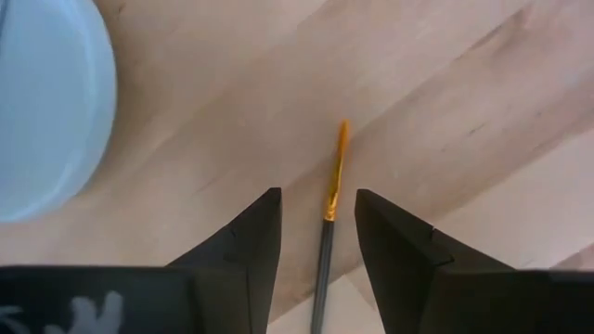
depth to pixel (183, 114) (inches) = 4.9
z offset pixel (297, 156) from pixel (239, 316) (inches) = 2.6
sensor-to-pixel (89, 253) distance (inches) = 5.5
3D dist pixel (239, 316) to pixel (183, 114) (inches) = 3.6
pixel (86, 100) depth (from camera) (inches) = 4.6
